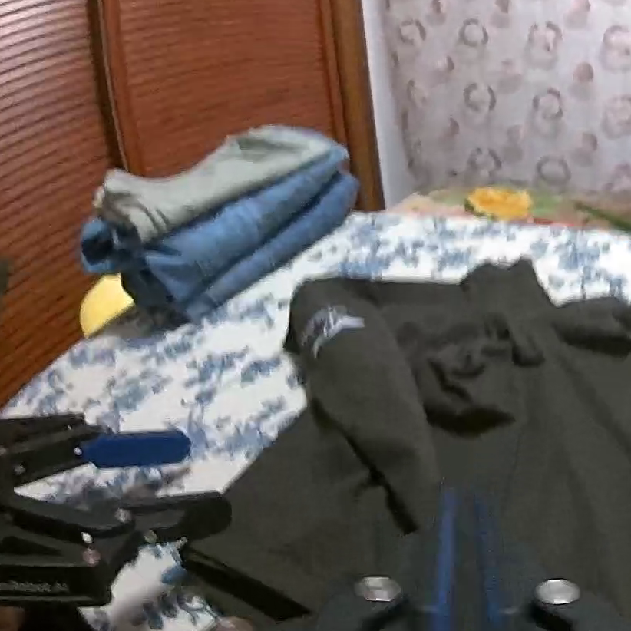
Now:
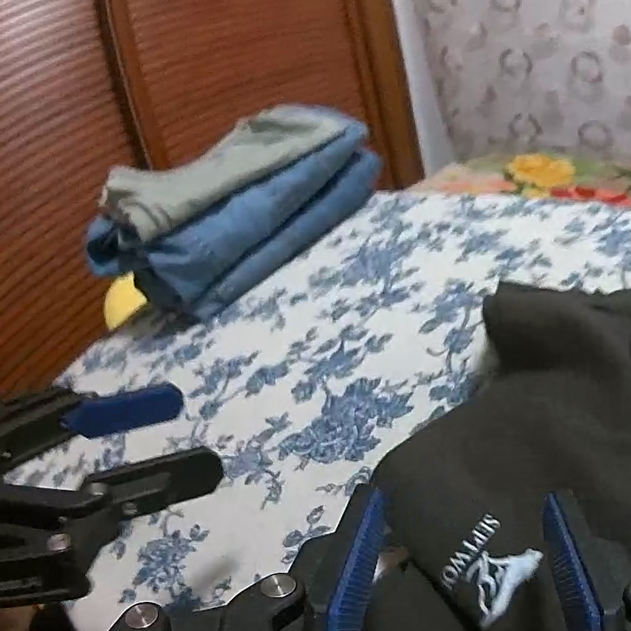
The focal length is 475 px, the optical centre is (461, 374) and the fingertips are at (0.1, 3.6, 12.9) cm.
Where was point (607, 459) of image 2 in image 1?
[565, 451]
